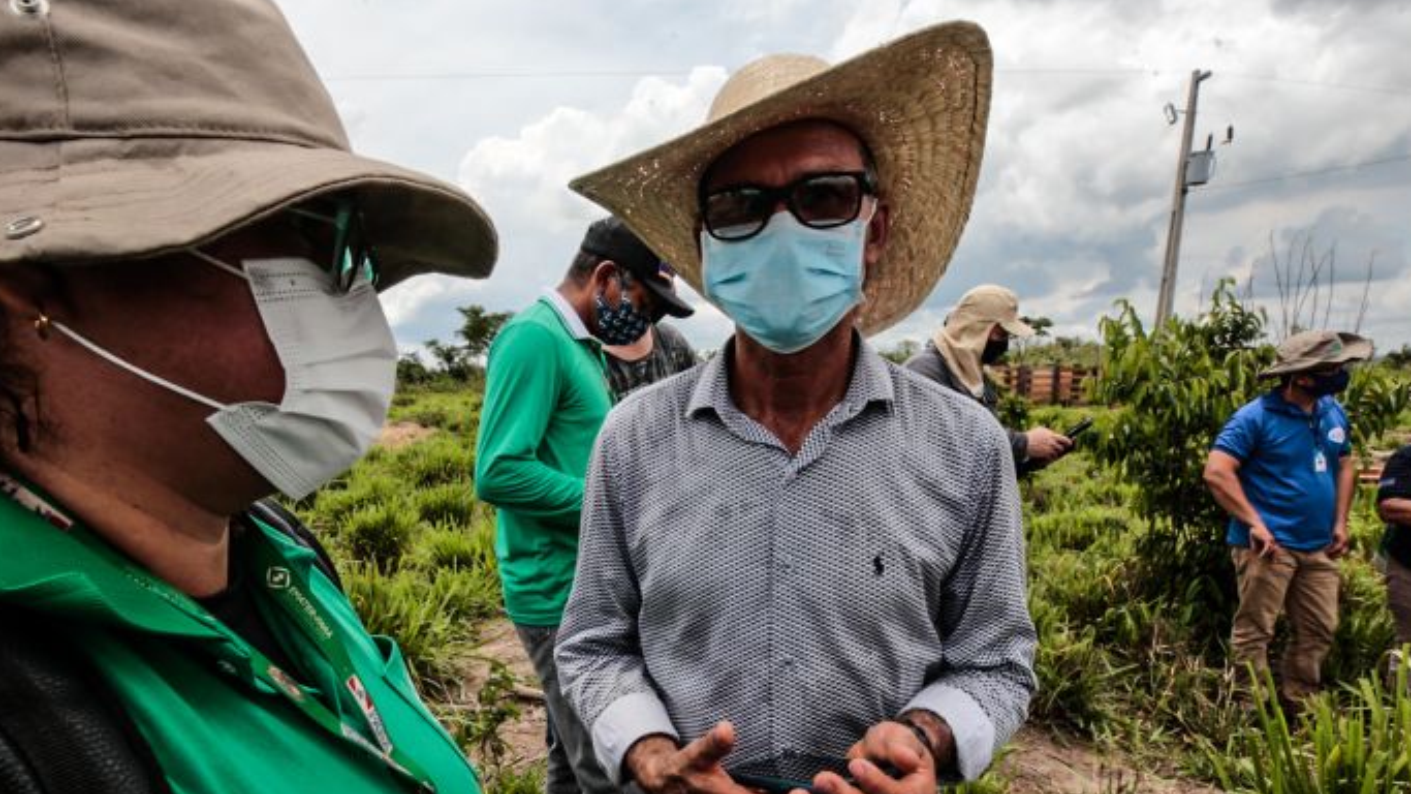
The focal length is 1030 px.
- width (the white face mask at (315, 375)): 21 cm
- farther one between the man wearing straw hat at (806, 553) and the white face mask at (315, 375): the man wearing straw hat
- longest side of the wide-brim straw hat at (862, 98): 41 cm
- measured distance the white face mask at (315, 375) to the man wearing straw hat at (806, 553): 44 cm
